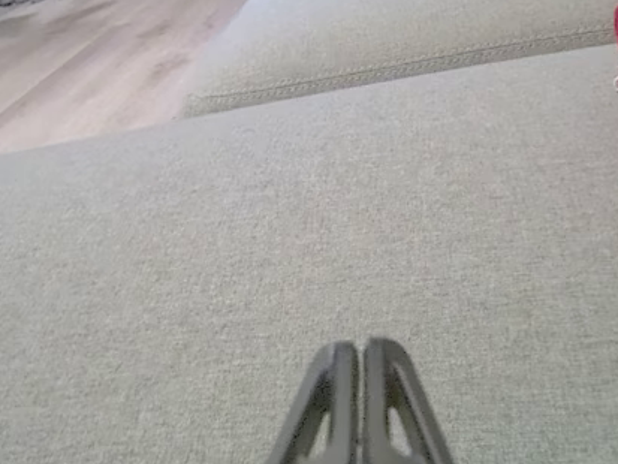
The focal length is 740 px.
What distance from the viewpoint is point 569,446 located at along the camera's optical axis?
18.7cm

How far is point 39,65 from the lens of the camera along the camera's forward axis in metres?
2.53

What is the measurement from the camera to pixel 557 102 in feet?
1.20

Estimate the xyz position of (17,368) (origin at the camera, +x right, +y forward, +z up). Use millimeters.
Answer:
(-106, 270, -50)

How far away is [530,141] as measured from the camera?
331mm

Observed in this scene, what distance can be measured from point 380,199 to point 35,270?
0.15 metres

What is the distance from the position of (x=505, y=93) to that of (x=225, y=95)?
34.3 centimetres

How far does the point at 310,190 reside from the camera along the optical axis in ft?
1.09

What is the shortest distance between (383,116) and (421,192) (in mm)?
102

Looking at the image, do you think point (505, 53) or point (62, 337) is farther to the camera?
point (505, 53)

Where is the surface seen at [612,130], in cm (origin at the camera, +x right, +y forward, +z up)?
(13.4, 32.4, 4.4)

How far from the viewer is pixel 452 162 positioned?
32.8 cm

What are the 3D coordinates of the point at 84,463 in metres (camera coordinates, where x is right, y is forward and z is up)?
(-0.069, 0.224, -0.071)

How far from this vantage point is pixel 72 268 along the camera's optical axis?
322 mm

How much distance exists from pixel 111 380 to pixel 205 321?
0.126 feet

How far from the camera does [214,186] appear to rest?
35.9 centimetres

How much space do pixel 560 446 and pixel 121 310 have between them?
0.561 feet

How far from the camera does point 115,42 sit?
2.56 m
